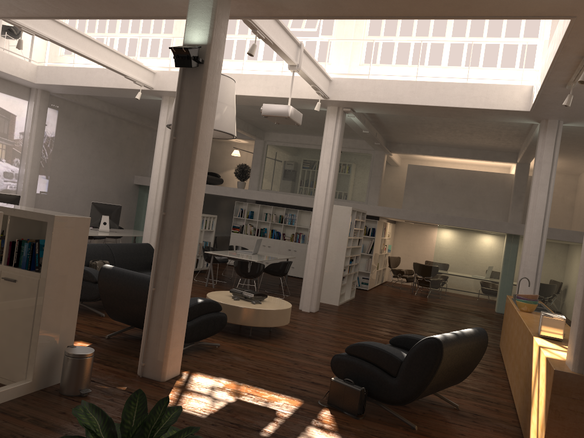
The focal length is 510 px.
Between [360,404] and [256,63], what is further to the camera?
[256,63]

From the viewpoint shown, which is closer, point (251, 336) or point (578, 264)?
point (251, 336)

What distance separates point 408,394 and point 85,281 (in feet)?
19.7

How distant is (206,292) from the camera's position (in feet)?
42.6

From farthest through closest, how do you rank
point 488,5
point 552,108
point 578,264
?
1. point 578,264
2. point 552,108
3. point 488,5

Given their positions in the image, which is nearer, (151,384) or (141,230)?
(151,384)

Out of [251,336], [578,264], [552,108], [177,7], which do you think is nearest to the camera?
[177,7]

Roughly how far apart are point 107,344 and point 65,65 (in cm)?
1123

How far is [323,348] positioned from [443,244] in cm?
921

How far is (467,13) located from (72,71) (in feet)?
37.7

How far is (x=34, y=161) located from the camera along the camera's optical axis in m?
15.5

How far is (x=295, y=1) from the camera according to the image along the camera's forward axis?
651 centimetres

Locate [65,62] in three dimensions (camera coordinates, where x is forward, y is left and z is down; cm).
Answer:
(1554, 695, -481)

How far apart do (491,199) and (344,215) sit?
6.59 meters

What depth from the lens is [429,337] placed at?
5.73m

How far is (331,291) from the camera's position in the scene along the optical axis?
13.8 m

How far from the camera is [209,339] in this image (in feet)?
28.0

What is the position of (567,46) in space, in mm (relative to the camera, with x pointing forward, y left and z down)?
(6735, -3672, -2297)

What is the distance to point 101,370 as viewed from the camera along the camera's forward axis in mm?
6359

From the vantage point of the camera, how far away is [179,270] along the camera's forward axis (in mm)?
6246

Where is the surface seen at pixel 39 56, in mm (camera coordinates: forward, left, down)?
(15596, 7800, -5003)

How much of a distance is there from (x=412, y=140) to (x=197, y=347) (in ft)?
38.4

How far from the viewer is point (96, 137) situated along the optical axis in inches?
722
